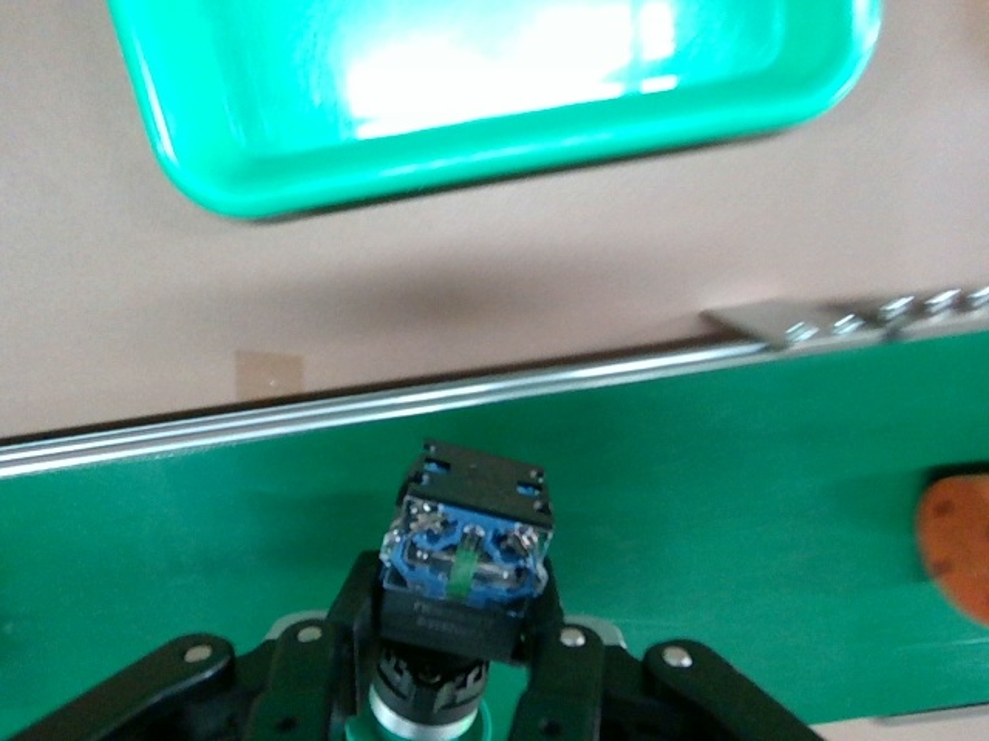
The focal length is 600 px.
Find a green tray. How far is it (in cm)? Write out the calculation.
Location: (283, 107)
Opposite edges: (141, 108), (827, 108)
Apparent size = 827 - 141 = 686 px
Real size ≈ 23.8 cm
Distance = focal length · real size / apparent size = 600 · 23.8 / 686 = 20.8 cm
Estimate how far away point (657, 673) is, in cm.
10.5
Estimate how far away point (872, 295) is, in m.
0.25
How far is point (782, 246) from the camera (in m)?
0.25
